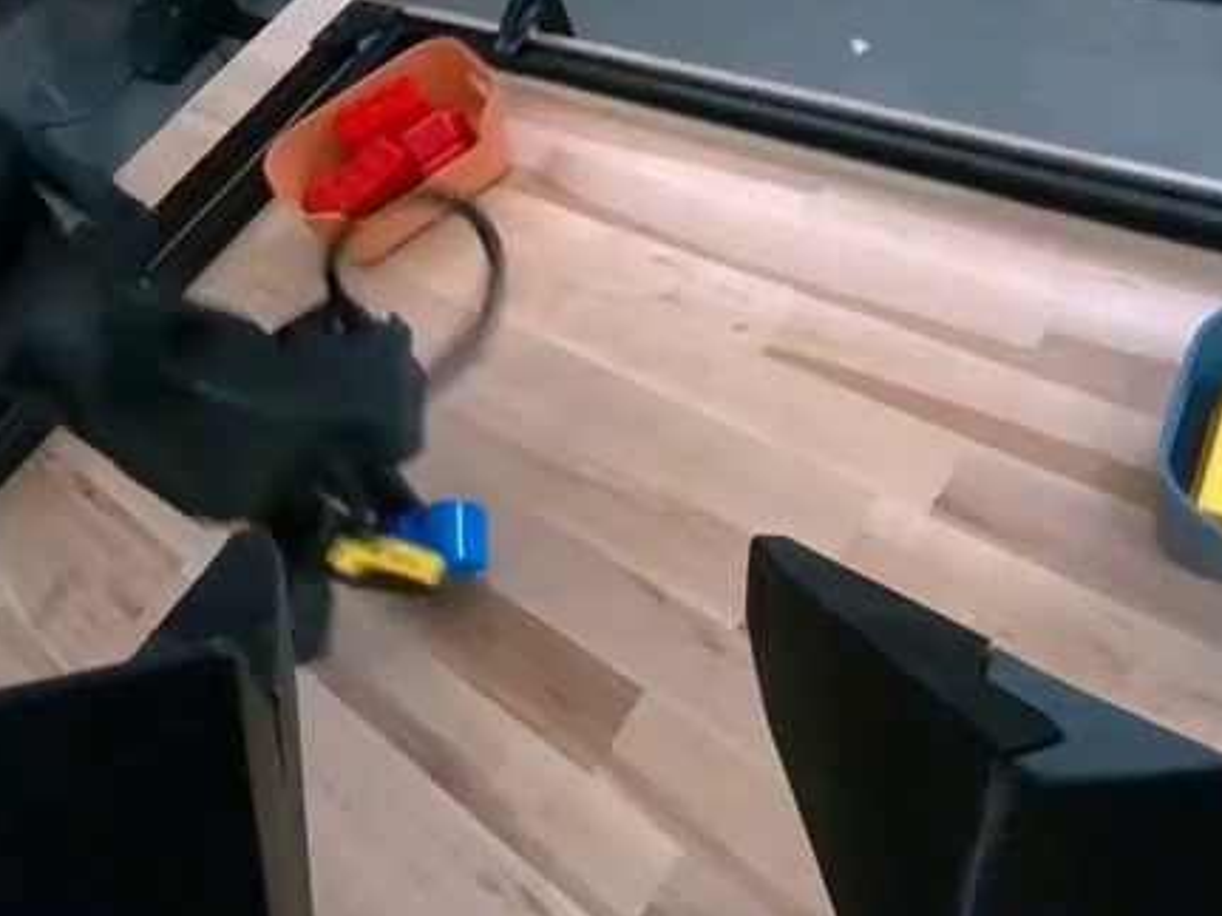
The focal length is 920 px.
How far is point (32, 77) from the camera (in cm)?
277.3
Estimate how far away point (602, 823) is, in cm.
38.7
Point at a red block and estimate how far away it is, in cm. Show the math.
Pixel: (392, 106)
Edges: (340, 135), (421, 94)
Size in pixels = √((421 − 340)² + (135 − 94)²) = 91 px
Actual size ≈ 6.1 cm
Distance = focal length × actual size / size in pixels = 920 × 6.1 / 91 = 61.7 cm
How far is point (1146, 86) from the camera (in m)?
1.58
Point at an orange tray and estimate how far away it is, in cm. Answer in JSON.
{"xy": [443, 63], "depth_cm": 63.0}
